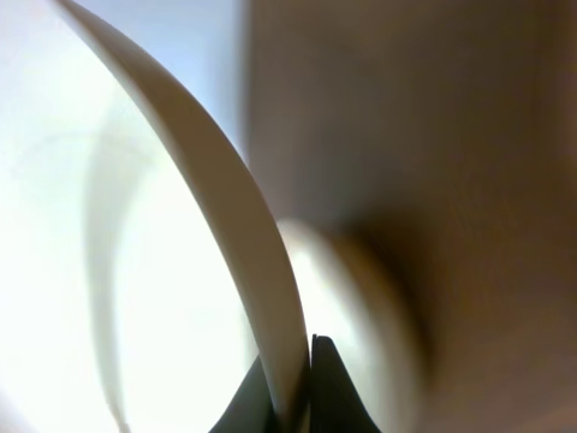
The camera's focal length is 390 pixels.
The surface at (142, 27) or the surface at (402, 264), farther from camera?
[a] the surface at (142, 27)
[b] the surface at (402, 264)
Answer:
[a] the surface at (142, 27)
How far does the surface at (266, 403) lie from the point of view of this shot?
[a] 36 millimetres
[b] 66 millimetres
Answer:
[b] 66 millimetres
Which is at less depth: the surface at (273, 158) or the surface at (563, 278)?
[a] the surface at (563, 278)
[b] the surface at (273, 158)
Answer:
[a] the surface at (563, 278)
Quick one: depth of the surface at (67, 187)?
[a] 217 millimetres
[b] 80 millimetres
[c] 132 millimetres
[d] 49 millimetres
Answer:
[c] 132 millimetres
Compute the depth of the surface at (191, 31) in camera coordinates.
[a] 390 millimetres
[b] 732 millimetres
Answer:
[a] 390 millimetres
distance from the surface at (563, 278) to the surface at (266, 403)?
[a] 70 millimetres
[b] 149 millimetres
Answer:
[b] 149 millimetres
